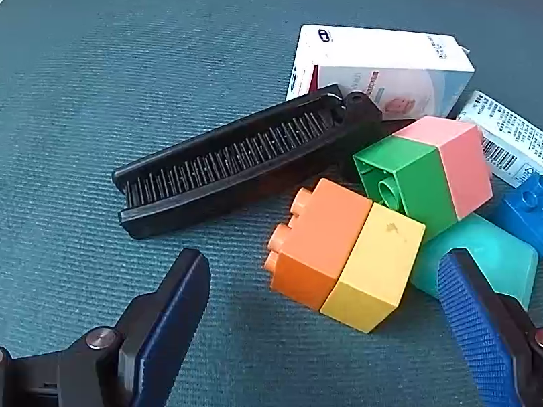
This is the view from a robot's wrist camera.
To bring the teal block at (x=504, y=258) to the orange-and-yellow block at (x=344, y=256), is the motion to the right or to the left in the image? left
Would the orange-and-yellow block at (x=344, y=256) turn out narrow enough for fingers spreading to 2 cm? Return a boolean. false
